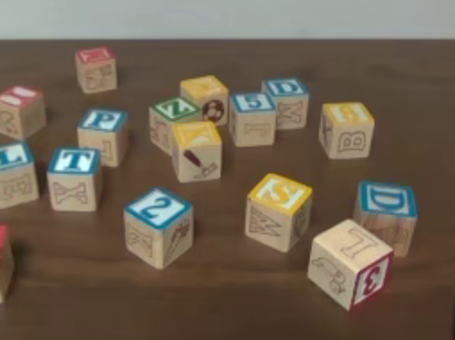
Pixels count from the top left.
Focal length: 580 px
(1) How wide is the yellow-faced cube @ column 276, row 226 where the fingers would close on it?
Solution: approx. 3.8 cm
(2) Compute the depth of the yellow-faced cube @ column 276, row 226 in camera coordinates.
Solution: approx. 34.2 cm
